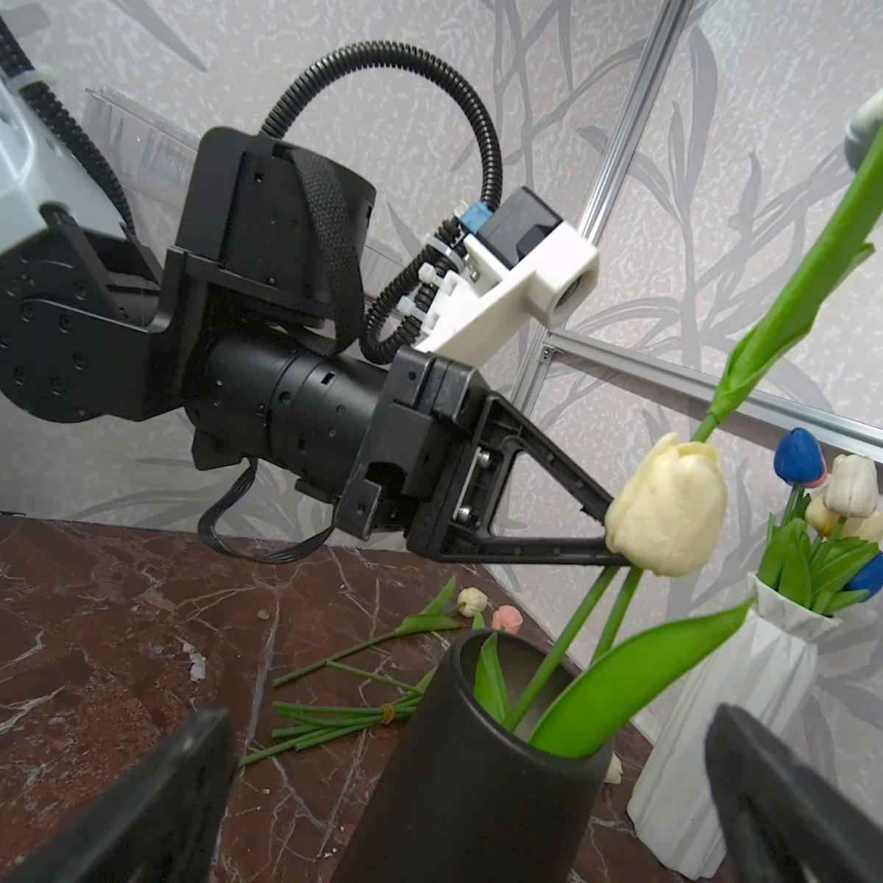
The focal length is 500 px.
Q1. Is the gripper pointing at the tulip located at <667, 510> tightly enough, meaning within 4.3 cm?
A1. no

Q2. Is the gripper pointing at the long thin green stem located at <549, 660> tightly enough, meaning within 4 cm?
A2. no

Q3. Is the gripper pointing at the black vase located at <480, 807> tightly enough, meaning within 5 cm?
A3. no

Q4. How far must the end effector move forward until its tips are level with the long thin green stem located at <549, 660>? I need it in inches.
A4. 3.1

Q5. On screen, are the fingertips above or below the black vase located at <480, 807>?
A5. above

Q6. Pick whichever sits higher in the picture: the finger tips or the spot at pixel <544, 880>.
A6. the finger tips

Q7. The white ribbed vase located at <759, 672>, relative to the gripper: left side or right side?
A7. right

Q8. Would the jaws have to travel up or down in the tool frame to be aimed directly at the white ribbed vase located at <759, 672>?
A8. down

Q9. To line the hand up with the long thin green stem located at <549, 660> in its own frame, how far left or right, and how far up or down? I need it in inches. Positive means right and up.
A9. (1.4, -2.9)

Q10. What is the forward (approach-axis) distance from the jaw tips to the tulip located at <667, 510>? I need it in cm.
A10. 6.0

